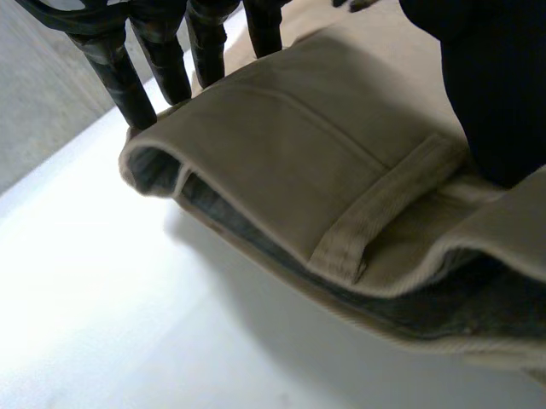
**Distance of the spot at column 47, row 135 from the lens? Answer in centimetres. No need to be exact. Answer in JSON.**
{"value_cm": 54}

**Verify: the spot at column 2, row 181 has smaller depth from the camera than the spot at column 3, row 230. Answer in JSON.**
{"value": false}

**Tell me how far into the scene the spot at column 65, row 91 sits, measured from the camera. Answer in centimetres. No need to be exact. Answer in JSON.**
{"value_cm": 54}

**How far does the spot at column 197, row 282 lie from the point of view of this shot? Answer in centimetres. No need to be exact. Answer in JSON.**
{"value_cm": 27}

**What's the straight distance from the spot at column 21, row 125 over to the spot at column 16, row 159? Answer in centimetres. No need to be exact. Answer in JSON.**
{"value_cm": 6}

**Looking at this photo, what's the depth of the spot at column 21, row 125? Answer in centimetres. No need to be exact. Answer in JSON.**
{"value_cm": 52}

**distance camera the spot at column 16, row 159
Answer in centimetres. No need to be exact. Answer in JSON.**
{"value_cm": 53}

